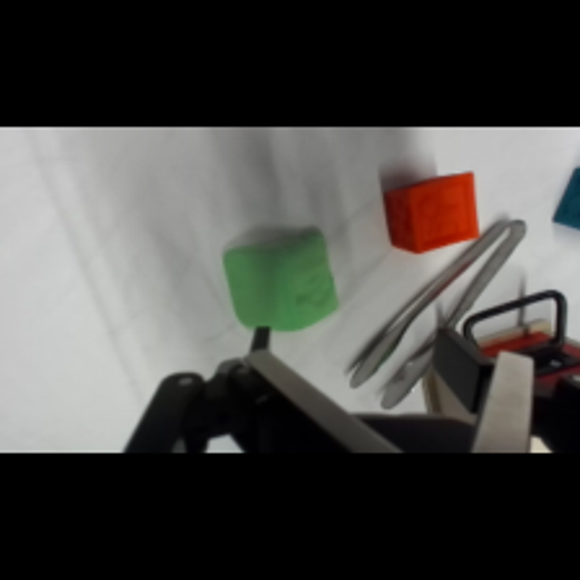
Operator: Pick the farther one: the spot at <555, 275> or the spot at <324, 249>. Reply in plain English.
Robot: The spot at <555, 275> is further away.
Operator: How far away does the spot at <45, 231> sit from the point where this was shot? Reply in plain English.
Robot: Its depth is about 27.7 centimetres.
Operator: Length of the straight line joining the red block at pixel <431, 211> and the green triangle at pixel <280, 278>? Reply in plain English.
Robot: approx 13.6 centimetres
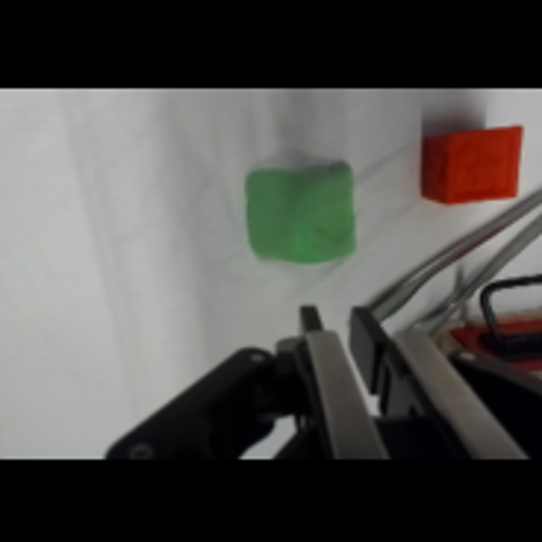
Operator: Pick the farther one: the red block at pixel <472, 163> or the spot at <92, 266>. Reply in plain English.
Robot: The spot at <92, 266> is further away.
Operator: How far away does the spot at <231, 234> sit from the point where this was shot? Reply in plain English.
Robot: Its depth is about 34.9 centimetres.
Operator: Length of the straight line joining the green triangle at pixel <301, 210> and the red block at pixel <472, 163>? Reply in plain English.
Robot: approx 13.9 centimetres
